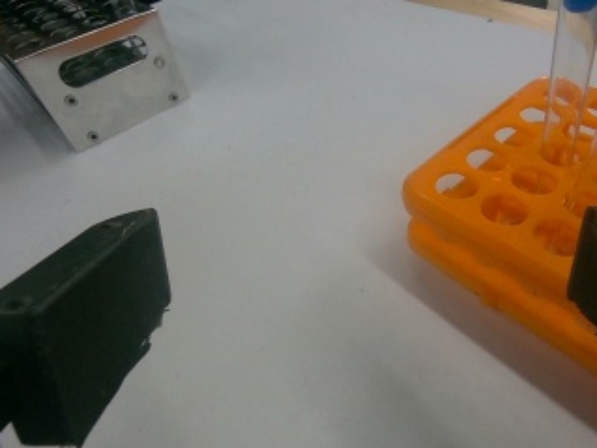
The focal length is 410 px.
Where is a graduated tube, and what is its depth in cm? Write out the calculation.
Location: (573, 44)
Endpoints: (551, 77), (586, 84)
Size in the image = √((586 - 551)² + (84 - 77)²) = 36 px
Physical size ≈ 1.3 cm
Distance = focal length × physical size / size in the image = 410 × 1.3 / 36 = 14.8 cm
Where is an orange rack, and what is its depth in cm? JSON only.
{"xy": [495, 229], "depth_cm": 15.3}
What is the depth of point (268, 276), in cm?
21.0
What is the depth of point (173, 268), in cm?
22.0
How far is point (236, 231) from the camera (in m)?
0.235
